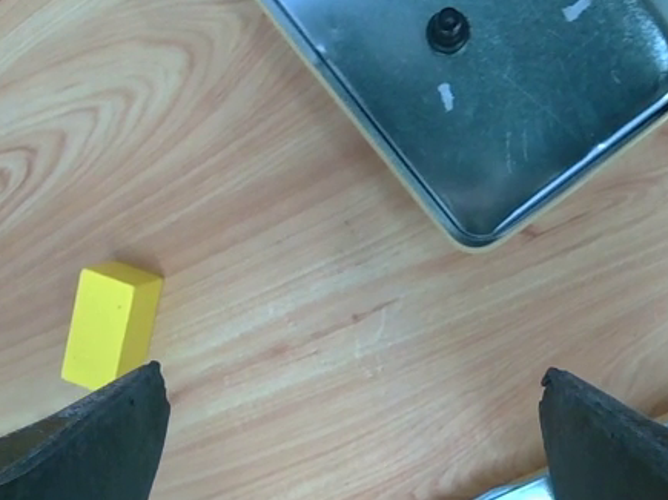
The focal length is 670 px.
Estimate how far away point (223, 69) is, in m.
0.266
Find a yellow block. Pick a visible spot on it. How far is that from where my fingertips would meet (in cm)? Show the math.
Where the fingertips would meet: pixel (352, 381), depth ≈ 14.9 cm
Yellow block: pixel (119, 290), depth ≈ 26.7 cm
Ahead = object depth - fingertip depth = 26.7 - 14.9 = 11.8 cm
Right of the fingertips ≈ -9.5 cm
Down from the fingertips ≈ -2.3 cm
Distance = √(ahead² + right² + down²) = √(11.8² + (-9.5)² + (-2.3)²) = 15.3 cm
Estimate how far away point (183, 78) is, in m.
0.270
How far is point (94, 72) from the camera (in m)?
0.277
